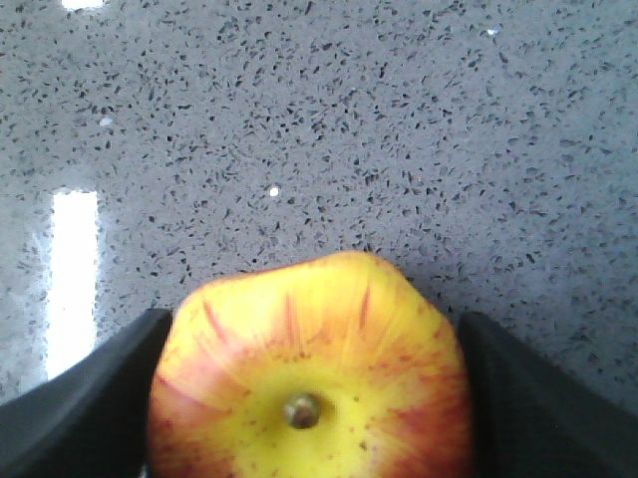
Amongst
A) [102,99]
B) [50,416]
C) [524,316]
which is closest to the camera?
[50,416]

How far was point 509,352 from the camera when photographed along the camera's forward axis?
9.4 cm

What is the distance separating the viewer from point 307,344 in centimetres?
9.1

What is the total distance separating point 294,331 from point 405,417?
26 mm

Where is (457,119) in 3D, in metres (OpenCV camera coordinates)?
(0.046, -0.035, 0.165)

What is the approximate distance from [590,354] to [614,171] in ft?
0.191

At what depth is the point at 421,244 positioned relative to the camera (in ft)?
0.514

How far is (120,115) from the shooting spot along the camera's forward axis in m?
0.171

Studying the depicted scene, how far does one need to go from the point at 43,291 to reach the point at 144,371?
0.081m

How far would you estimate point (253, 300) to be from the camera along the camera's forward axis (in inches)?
3.61

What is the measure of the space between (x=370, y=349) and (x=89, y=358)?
0.054 m

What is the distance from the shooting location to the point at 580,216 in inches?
6.17

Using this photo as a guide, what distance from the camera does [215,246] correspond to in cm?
15.9

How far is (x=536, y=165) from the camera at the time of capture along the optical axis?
0.161 metres

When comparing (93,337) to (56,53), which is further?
(56,53)

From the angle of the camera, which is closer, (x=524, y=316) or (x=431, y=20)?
(x=524, y=316)

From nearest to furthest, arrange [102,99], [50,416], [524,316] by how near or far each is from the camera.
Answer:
[50,416] → [524,316] → [102,99]

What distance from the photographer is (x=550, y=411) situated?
0.243ft

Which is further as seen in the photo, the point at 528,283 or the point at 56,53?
the point at 56,53

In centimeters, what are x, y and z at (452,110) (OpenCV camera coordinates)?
(4.5, -3.8, 16.6)

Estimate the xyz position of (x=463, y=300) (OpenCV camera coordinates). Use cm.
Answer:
(4.5, 2.4, 15.3)

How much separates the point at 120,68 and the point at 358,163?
0.091 metres

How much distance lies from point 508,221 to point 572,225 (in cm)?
2.0
